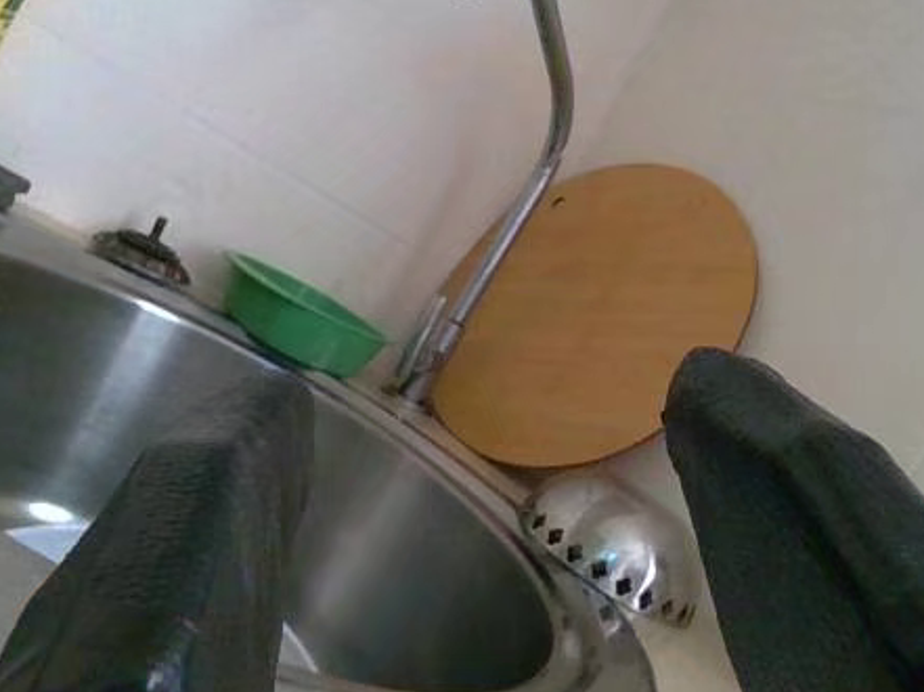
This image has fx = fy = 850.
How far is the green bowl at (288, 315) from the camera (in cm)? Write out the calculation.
True span ≈ 12.0 cm
Opposite edges: (228, 282), (367, 360)
Span in pixels = √((367 − 228)² + (360 − 282)²) = 159 px
Depth = focal length × true span ÷ span in pixels = 850 × 12.0 ÷ 159 = 64.2 cm
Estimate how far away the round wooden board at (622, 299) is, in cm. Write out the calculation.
True span ≈ 28.1 cm
Opposite edges: (520, 464), (699, 176)
Span in pixels = √((699 − 520)² + (464 − 176)²) = 339 px
Depth = focal length × true span ÷ span in pixels = 850 × 28.1 ÷ 339 = 70.5 cm
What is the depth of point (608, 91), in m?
0.82
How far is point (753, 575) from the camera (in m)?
0.08
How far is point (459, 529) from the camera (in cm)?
52.9
